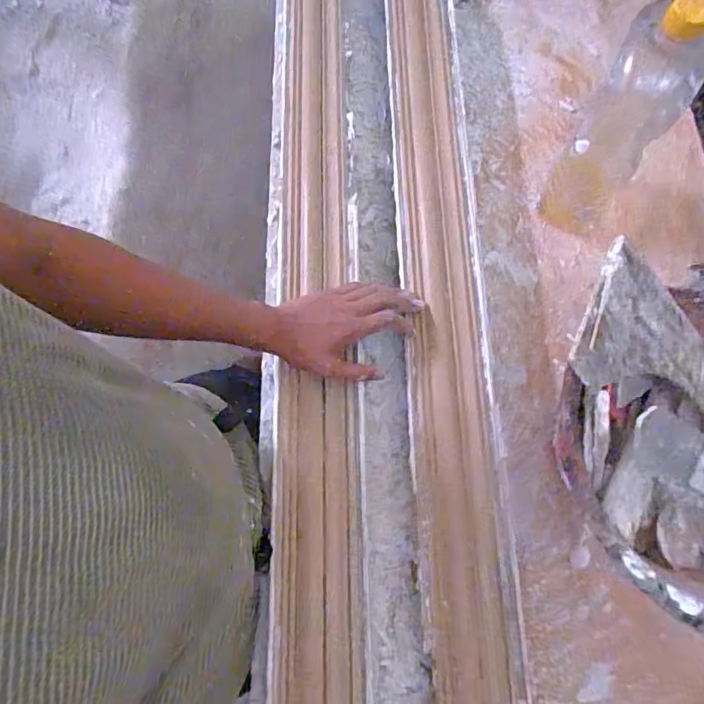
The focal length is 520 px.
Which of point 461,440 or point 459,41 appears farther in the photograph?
point 459,41

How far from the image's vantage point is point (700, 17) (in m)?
0.376

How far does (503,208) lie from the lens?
670 millimetres

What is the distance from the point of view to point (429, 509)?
0.570 meters

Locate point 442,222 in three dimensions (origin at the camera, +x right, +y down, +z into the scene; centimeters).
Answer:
(11.5, -16.7, 62.8)

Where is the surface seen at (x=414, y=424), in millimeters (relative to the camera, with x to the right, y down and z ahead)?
(73, 76, 594)

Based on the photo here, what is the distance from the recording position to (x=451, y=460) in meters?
0.577

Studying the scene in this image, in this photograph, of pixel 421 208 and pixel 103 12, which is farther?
pixel 103 12

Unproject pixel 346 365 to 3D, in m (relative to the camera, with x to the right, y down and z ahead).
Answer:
(-0.004, 0.009, 0.572)

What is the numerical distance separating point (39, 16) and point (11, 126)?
0.422 m

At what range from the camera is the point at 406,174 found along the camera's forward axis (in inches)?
25.80

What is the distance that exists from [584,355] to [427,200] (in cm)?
35.0

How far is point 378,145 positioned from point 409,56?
13.9 cm

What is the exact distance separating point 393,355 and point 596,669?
1.248 ft

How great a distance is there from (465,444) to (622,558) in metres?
0.195

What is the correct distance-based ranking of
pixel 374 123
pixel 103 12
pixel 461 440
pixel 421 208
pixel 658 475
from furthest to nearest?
pixel 103 12 > pixel 374 123 > pixel 421 208 > pixel 461 440 > pixel 658 475

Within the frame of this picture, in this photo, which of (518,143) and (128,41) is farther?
(128,41)

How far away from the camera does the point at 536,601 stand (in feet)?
1.918

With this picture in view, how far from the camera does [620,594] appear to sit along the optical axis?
1.869 feet

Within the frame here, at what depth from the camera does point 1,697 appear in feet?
0.963

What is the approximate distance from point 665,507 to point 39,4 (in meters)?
2.415

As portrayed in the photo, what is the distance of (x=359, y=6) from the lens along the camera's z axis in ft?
2.474

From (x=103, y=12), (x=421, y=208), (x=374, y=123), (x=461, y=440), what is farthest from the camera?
(x=103, y=12)
